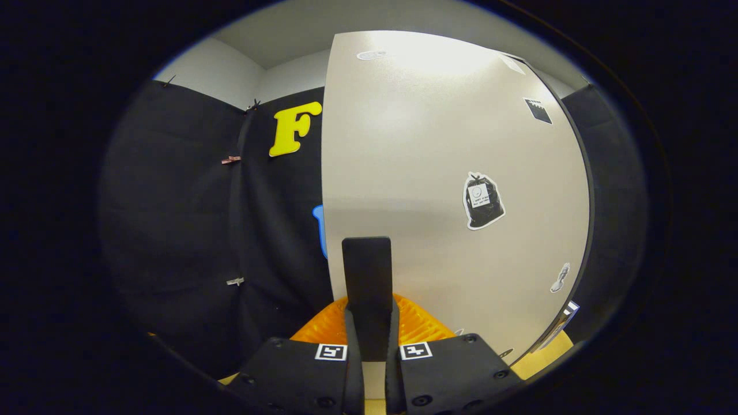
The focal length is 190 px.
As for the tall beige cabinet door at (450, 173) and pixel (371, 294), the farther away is the tall beige cabinet door at (450, 173).
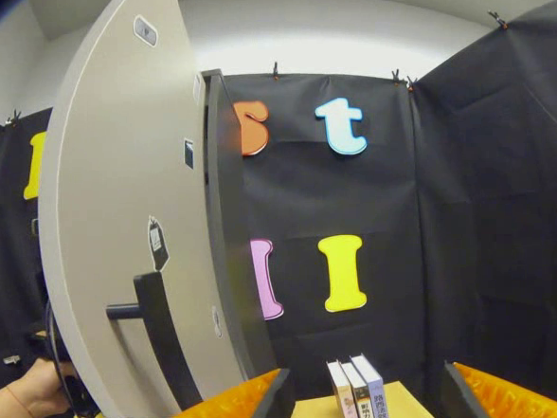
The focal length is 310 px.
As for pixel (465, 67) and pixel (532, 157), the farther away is pixel (465, 67).
